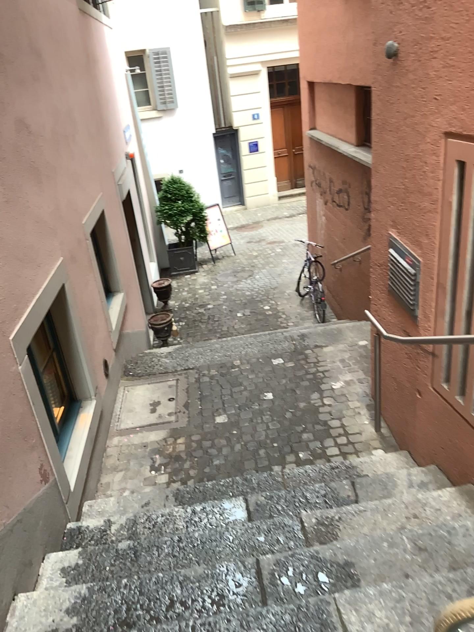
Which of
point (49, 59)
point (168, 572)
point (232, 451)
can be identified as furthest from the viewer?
point (49, 59)

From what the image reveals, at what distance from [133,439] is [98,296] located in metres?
1.36

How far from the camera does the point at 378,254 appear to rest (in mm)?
3312

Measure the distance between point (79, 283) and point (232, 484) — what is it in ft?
6.18

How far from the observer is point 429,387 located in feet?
9.53

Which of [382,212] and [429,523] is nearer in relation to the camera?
[429,523]

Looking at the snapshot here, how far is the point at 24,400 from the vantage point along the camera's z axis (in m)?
2.54

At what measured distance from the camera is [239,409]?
169 inches

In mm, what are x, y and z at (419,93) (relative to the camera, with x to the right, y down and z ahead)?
(869, -1018, 2496)

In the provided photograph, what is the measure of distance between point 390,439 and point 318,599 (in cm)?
191

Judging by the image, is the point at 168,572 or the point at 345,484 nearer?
the point at 168,572

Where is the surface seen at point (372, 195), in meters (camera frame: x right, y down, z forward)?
(0.89, -0.74, 3.43)

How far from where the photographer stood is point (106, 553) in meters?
2.46

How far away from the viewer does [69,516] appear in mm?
2998

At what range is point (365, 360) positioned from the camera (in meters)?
4.65

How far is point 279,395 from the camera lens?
4430 millimetres

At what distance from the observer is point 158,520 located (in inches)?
109

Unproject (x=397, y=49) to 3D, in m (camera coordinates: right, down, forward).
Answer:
(0.82, -1.32, 2.69)

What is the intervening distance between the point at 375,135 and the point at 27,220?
2.13m

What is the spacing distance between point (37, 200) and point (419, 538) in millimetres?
2747

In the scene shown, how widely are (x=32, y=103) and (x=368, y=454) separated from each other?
10.3 feet

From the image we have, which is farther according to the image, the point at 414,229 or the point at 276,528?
the point at 414,229

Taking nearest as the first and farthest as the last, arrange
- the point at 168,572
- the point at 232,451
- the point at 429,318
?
1. the point at 168,572
2. the point at 429,318
3. the point at 232,451
